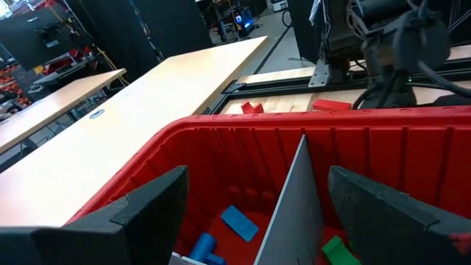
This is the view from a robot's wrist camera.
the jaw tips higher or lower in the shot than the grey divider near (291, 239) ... higher
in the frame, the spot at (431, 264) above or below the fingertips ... below
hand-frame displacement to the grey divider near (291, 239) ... right: 43 mm, down: 122 mm, forward: 88 mm
